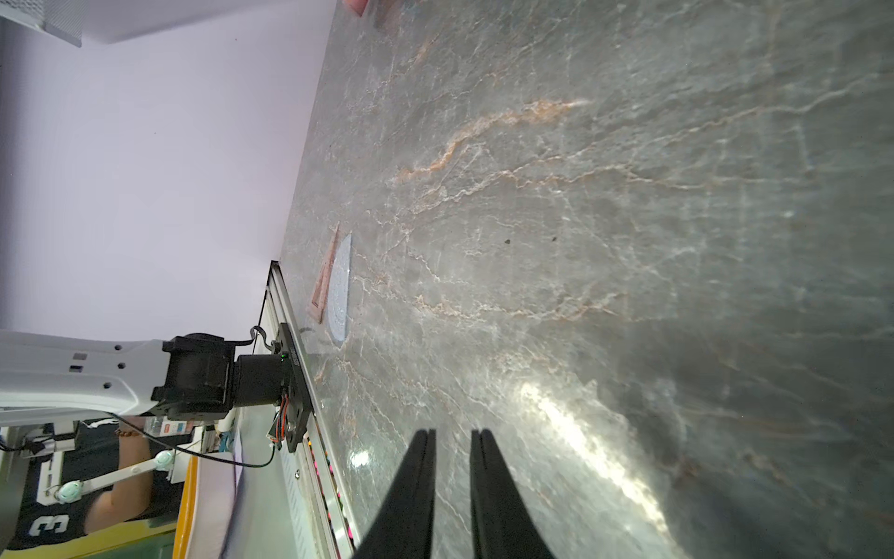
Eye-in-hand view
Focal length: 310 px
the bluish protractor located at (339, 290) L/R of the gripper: left
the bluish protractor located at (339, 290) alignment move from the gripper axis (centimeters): left by 12.2, then down by 8.2
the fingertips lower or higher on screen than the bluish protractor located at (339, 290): lower
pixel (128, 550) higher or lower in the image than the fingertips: lower
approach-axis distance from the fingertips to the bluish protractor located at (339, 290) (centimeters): 23.4
